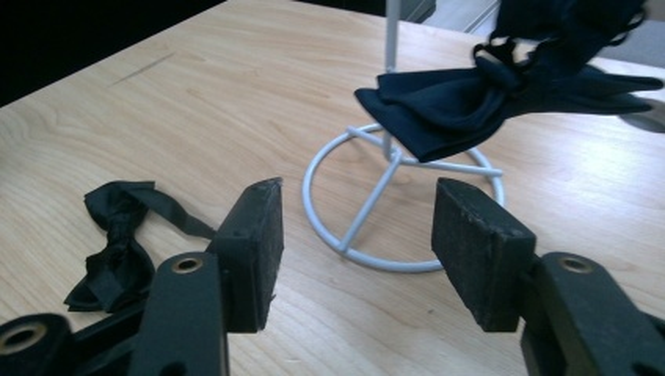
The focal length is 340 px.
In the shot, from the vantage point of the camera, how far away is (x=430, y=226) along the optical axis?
217 mm

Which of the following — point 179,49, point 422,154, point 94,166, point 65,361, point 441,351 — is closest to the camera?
point 65,361

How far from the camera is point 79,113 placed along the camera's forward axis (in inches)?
13.51

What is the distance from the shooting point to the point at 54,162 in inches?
11.53

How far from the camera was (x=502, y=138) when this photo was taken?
268 millimetres

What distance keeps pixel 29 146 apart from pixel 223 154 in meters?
0.192

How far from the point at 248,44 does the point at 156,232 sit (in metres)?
0.280

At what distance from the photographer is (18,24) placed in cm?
63.2

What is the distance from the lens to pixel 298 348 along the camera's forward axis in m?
0.174

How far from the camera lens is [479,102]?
0.111 meters

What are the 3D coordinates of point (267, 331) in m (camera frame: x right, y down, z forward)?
(-0.034, 0.077, 0.181)

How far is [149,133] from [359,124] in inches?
7.50

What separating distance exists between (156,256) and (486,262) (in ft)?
0.685

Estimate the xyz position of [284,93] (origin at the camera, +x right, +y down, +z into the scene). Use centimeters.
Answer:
(-4.6, -9.3, 33.7)

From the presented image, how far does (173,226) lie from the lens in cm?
23.4

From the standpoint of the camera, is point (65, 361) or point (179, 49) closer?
point (65, 361)

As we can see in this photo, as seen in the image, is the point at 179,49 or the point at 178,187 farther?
the point at 179,49
